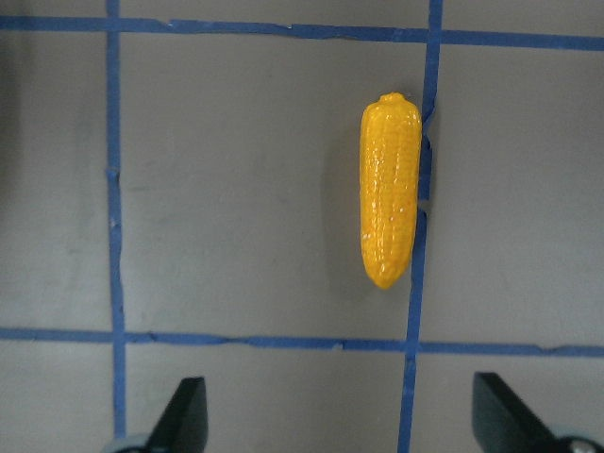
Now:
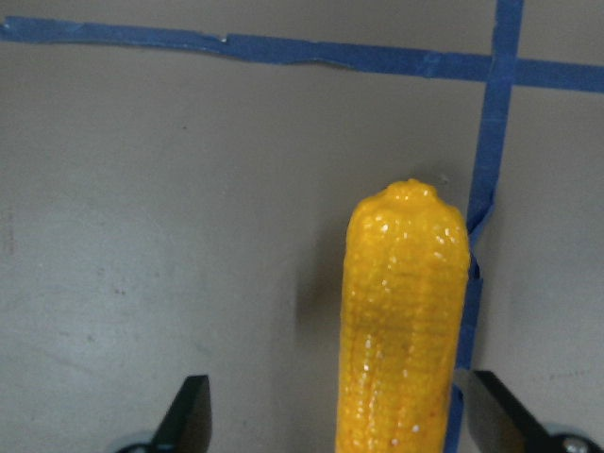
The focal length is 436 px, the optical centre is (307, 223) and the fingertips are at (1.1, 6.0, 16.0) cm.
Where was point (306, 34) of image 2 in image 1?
[332, 22]
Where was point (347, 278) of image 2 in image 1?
[364, 141]
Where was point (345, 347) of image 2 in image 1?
[364, 175]
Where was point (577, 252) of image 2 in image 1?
[480, 129]
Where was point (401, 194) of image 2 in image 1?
[387, 98]
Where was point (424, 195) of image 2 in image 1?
[398, 97]
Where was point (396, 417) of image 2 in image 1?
[392, 206]
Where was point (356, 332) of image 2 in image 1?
[369, 166]
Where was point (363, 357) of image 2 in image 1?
[374, 178]
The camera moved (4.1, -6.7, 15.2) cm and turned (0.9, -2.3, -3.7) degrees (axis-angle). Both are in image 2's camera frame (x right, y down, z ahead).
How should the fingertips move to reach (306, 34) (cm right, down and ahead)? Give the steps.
Match in image 1: (332, 22)
Lens distortion: small
Corrected for the turn = (332, 22) rotated by (-0.9, 2.3, 3.7) degrees = (362, 32)
Shift in x = 362 - 306 = 56 px
Pixels from centre = 362 - 307 = 55 px
Depth = (focal length * move right - pixels from centre * move ahead) / shift = (436 * 4.1 - 55 * 15.2) / 56 = (1787.6 - 836) / 56 = 951.6 / 56 = 17.0 cm
Right of the camera = (x - centre x) * depth / focal length = (306 - 307) * 17.0 / 436 = 0.0 cm
Down from the camera = (y - centre y) * depth / focal length = (34 - 223) * 17.0 / 436 = -7.4 cm
Offset = (right, down, depth) - fingertips = (0.0, -7.4, 17.0) - (1.1, 6.0, 16.0) = (-1.1, -13.4, 1.0) cm
Between the fingers? no
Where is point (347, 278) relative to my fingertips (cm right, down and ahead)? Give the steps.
Match in image 1: (364, 141)
Lens distortion: small
Corrected for the turn = (364, 141) rotated by (-0.9, 2.3, 3.7) degrees = (387, 152)
Shift in y = 152 - 278 = -126 px
Pixels from centre = 152 - 223 = -71 px
Depth = (focal length * move down - pixels from centre * move ahead) / shift = (436 * (-6.7) - (-71) * 15.2) / (-126) = (-2921.2 - (-1079.2)) / (-126) = -1842 / (-126) = 14.6 cm
Right of the camera = (x - centre x) * depth / focal length = (347 - 307) * 14.6 / 436 = 1.3 cm
Down from the camera = (y - centre y) * depth / focal length = (278 - 223) * 14.6 / 436 = 1.8 cm
Offset = (right, down, depth) - fingertips = (1.3, 1.8, 14.6) - (1.1, 6.0, 16.0) = (0.2, -4.2, -1.4) cm
Between the fingers? no
